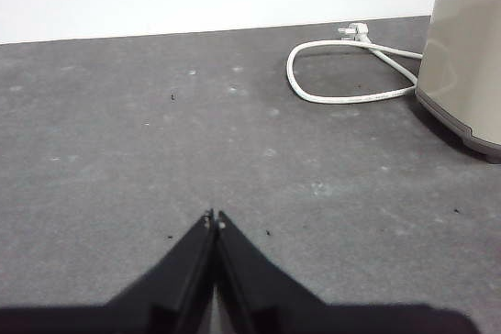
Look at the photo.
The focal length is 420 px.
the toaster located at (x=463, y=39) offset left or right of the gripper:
Right: 21 centimetres
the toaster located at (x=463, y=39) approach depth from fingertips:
25 centimetres
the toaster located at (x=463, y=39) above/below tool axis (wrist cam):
Up: 3 centimetres
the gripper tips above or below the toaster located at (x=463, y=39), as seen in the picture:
Below
